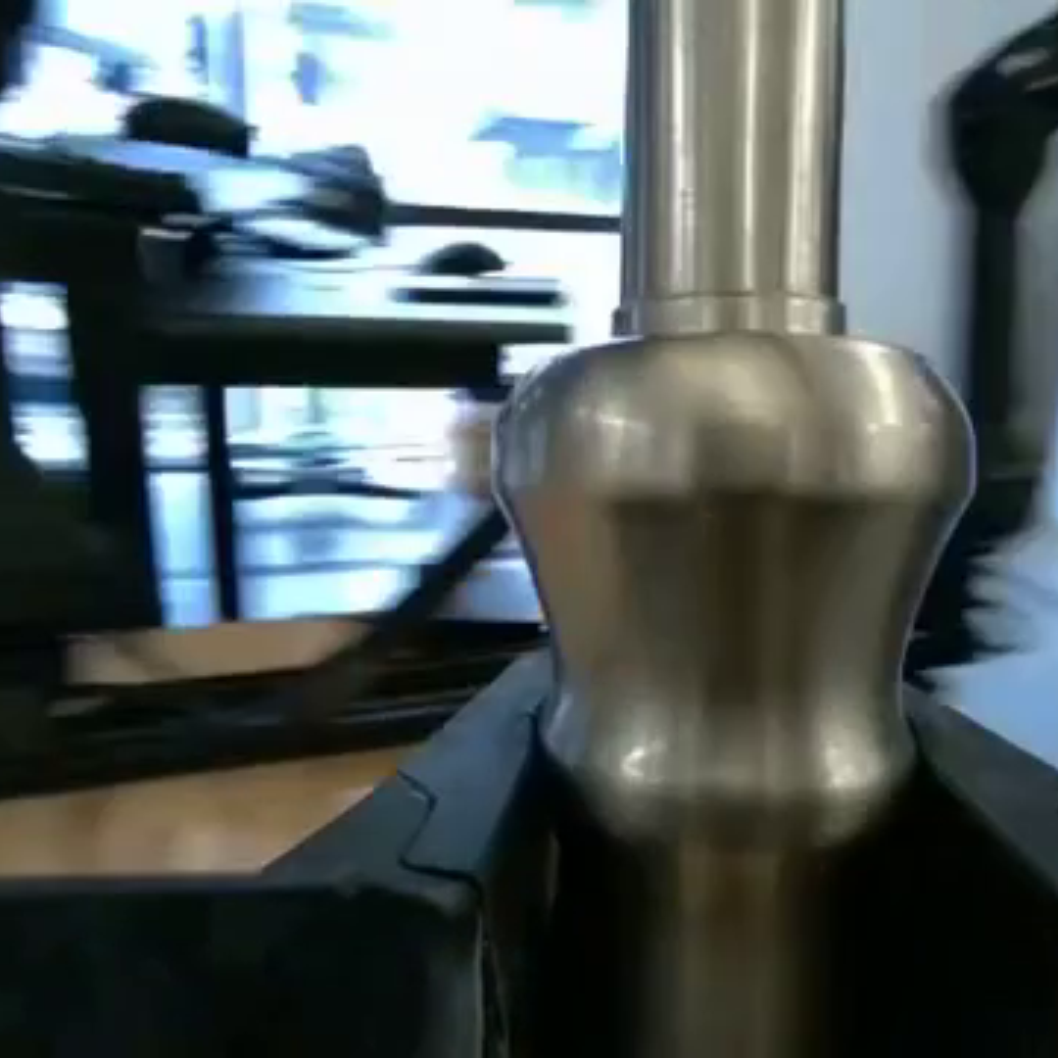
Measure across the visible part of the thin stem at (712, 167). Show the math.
Real size ~ 1.6 cm
Endpoints: (630, 167), (836, 167)
Size in pixels = 836 - 630 = 206 px
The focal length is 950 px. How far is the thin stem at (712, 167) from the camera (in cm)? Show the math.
Depth = focal length * real size / size in pixels = 950 * 1.6 / 206 = 7.4 cm
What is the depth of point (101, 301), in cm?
70.4
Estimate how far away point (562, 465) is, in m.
0.071
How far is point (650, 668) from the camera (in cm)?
7.2
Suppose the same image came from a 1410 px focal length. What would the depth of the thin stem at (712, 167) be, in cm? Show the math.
Depth = focal length * real size / size in pixels = 1410 * 1.6 / 206 = 11.0 cm
